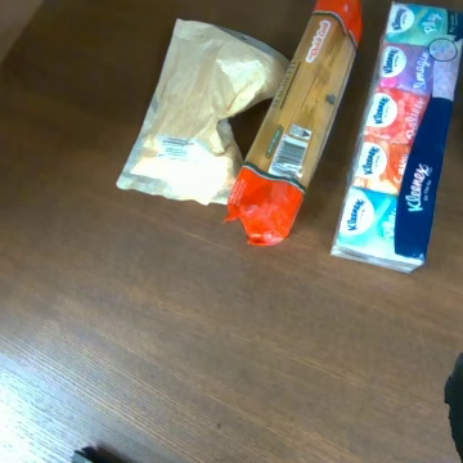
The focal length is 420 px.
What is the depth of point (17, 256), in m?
0.45
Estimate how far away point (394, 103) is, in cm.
38.3
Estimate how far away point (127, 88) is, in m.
0.51
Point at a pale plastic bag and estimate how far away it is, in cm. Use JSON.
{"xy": [223, 70], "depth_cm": 43.6}
